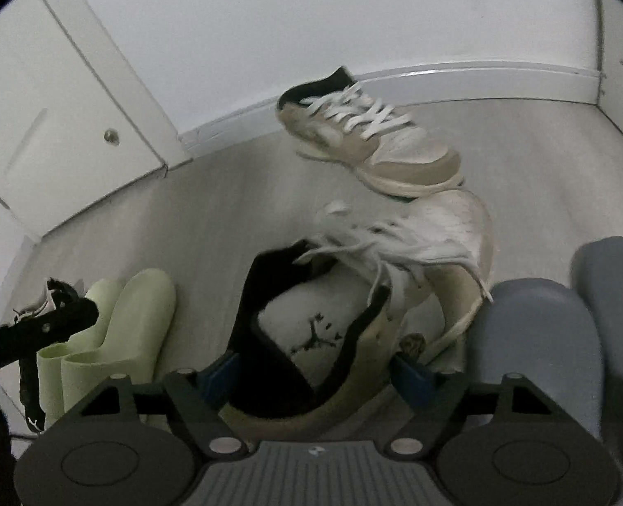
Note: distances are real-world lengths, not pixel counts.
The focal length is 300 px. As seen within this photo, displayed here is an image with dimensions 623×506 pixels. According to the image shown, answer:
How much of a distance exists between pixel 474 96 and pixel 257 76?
12.08 inches

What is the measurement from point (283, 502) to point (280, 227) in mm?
307

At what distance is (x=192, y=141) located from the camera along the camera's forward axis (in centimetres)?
48.9

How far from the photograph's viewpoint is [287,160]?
15.93 inches

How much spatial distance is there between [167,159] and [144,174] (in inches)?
3.31

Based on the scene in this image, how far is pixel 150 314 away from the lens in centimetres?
29.8

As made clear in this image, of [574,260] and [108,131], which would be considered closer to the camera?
[574,260]

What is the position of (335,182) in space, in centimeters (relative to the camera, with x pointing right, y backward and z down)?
(2.7, -34.5, -8.1)

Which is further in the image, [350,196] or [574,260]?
[350,196]

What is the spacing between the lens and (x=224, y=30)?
0.327 metres

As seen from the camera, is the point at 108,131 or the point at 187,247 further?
the point at 108,131

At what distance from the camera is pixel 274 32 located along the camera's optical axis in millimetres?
330

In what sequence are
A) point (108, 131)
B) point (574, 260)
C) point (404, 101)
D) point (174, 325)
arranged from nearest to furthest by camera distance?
1. point (574, 260)
2. point (174, 325)
3. point (404, 101)
4. point (108, 131)

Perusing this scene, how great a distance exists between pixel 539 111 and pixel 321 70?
309 mm

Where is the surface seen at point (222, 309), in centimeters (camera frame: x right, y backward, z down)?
(-9.1, -30.1, 5.6)

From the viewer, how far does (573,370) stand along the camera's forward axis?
139mm

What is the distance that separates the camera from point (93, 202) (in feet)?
2.135

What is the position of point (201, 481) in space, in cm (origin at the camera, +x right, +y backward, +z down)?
(-2.0, -4.0, 4.0)

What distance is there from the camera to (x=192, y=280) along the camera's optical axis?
343 millimetres

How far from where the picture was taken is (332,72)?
0.374 meters

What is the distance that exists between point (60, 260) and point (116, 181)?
0.879 ft

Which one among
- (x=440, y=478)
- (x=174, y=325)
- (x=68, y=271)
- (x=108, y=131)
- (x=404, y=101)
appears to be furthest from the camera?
(x=68, y=271)

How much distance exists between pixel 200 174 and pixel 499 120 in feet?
1.499
